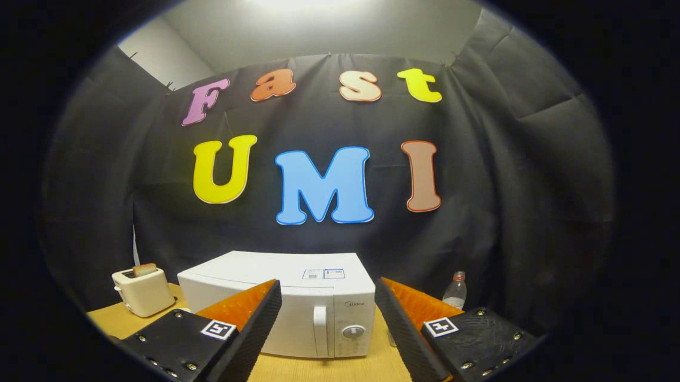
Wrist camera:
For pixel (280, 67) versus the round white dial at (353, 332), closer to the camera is the round white dial at (353, 332).
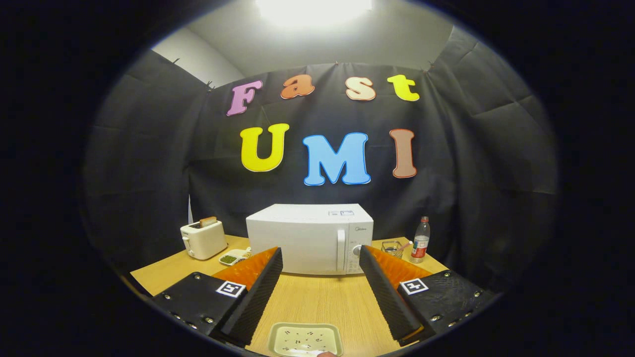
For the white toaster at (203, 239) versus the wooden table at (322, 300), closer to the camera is the wooden table.
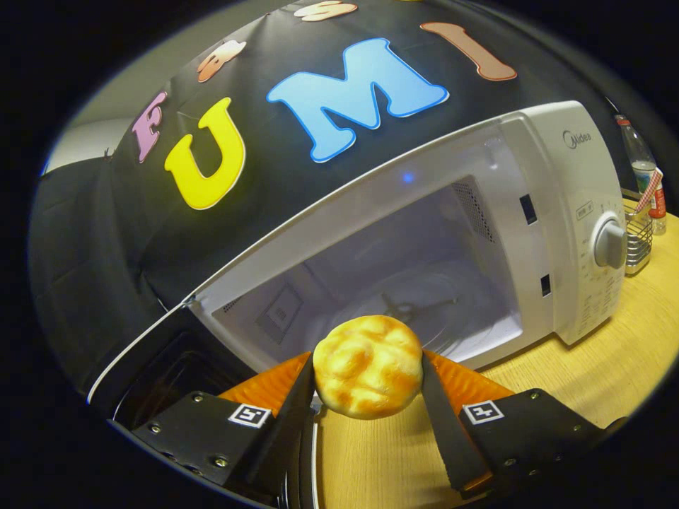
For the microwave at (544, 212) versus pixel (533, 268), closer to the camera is the microwave at (544, 212).
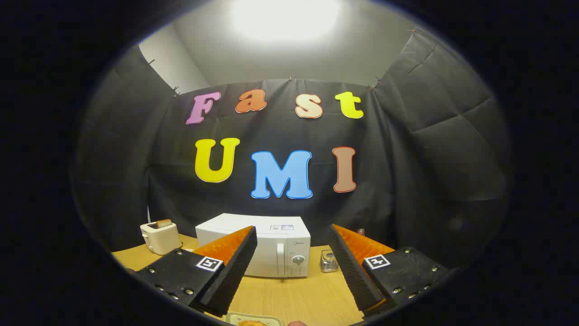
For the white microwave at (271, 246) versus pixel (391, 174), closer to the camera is the white microwave at (271, 246).
